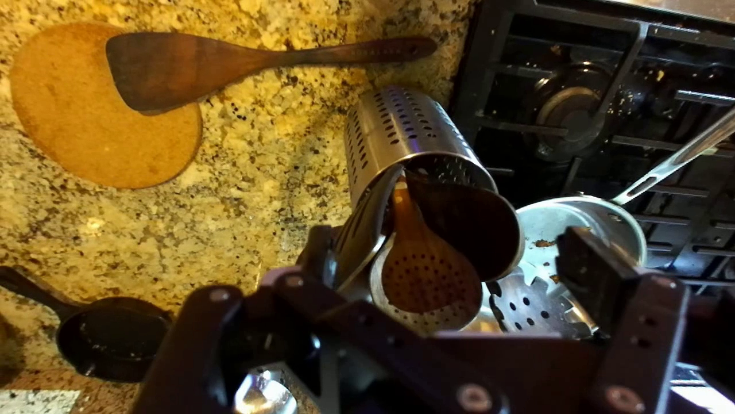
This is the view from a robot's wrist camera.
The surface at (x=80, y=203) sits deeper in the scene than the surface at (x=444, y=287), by 7.2 inches.
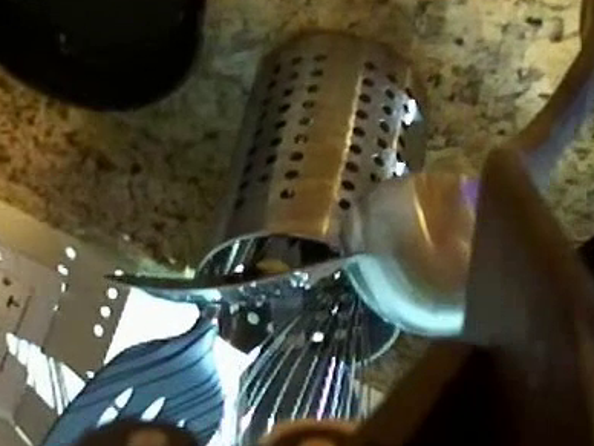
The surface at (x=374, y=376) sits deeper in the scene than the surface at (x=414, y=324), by 10.3 inches.
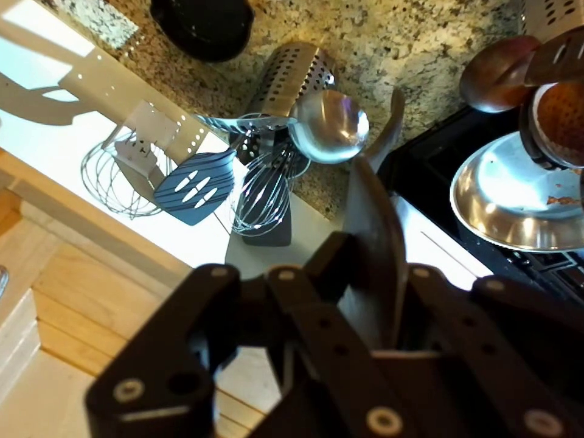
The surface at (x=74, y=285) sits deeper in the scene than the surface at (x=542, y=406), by 5.8 inches.
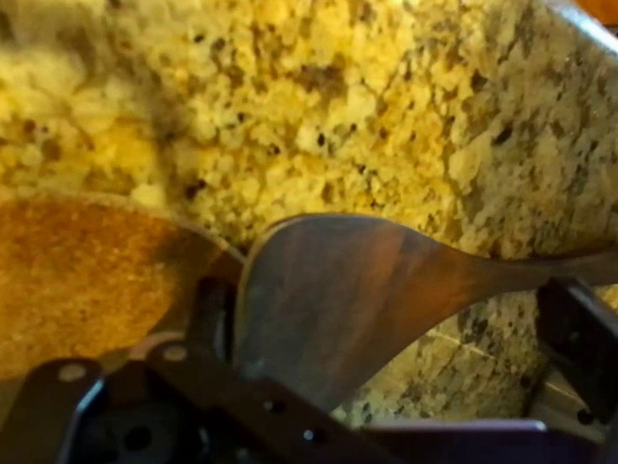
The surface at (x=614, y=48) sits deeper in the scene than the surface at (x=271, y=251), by 4.3 inches.
